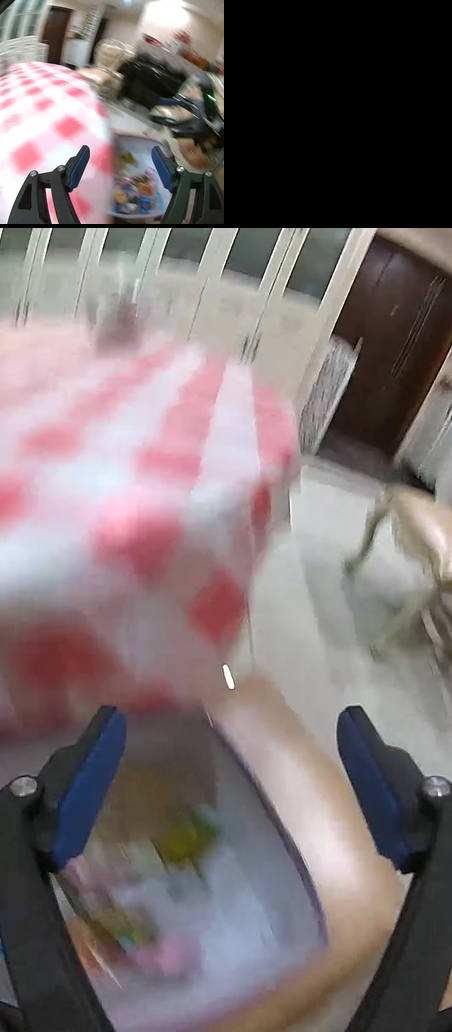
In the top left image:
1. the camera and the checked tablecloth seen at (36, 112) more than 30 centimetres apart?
nope
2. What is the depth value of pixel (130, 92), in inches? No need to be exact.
80 inches
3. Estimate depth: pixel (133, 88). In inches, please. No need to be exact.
77 inches
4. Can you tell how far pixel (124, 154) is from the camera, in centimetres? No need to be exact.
46 centimetres
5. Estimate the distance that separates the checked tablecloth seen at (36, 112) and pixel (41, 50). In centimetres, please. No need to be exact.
255 centimetres
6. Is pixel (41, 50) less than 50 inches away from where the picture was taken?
nope
